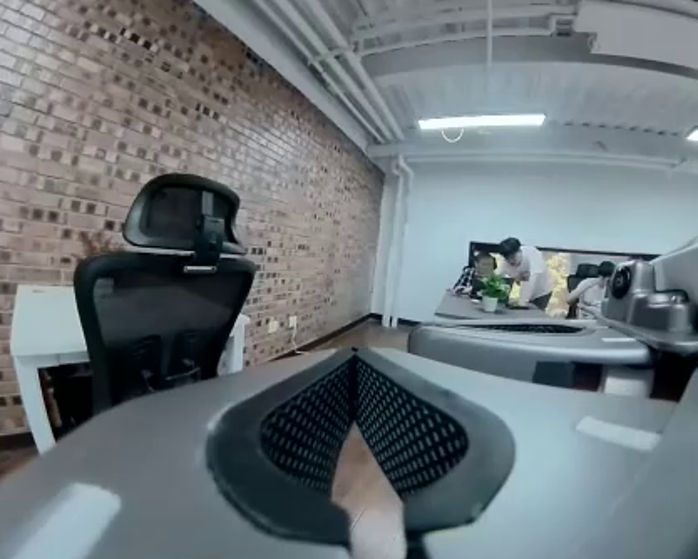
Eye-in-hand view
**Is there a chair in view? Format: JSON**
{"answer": true}

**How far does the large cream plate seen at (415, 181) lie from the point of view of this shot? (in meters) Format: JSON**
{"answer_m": null}

